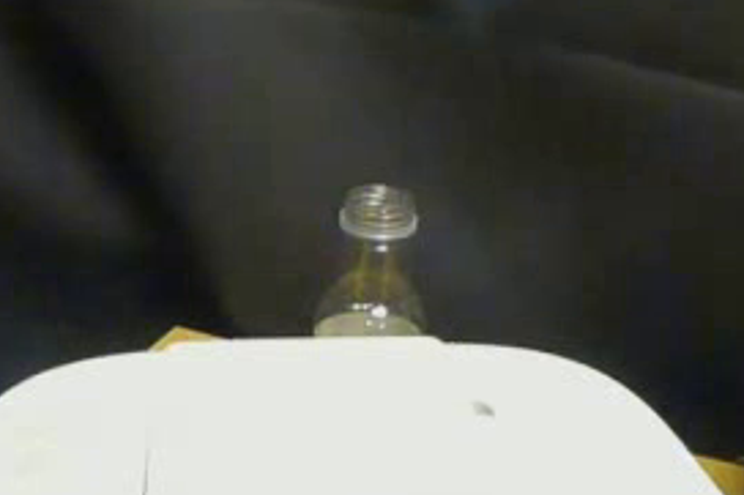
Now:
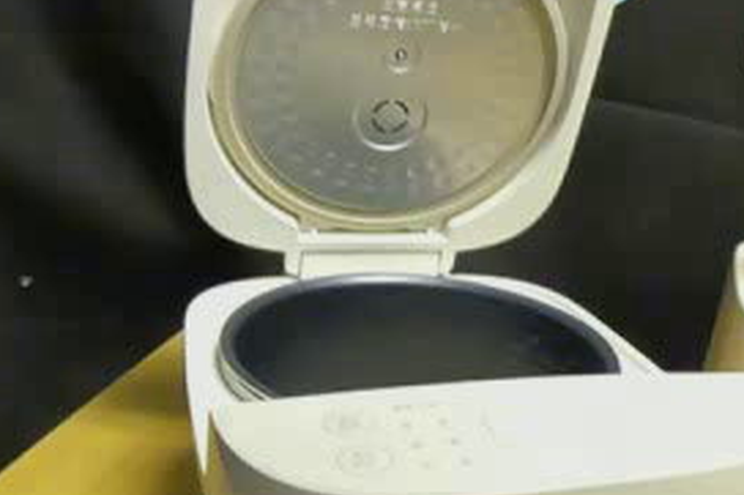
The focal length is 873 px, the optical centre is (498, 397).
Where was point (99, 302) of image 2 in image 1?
[39, 318]
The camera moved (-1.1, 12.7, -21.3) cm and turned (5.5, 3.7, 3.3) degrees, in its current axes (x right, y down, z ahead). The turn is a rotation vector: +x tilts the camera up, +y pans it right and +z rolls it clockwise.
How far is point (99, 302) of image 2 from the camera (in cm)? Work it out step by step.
Match in image 1: (39, 318)
Lens distortion: too large to triangulate
Depth: about 86.9 cm
